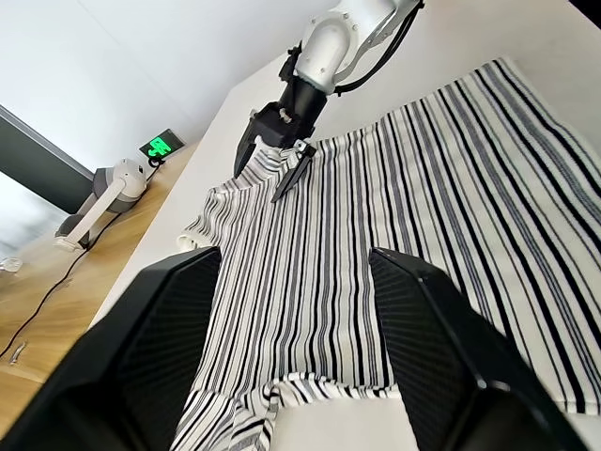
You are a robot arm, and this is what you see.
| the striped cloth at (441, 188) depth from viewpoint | 0.247 m |
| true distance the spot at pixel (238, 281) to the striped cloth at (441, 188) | 0.225 m |
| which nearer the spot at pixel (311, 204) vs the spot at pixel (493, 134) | The spot at pixel (493, 134) |
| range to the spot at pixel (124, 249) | 0.595 m |
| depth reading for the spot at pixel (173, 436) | 0.069 m |
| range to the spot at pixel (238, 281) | 0.318 m |
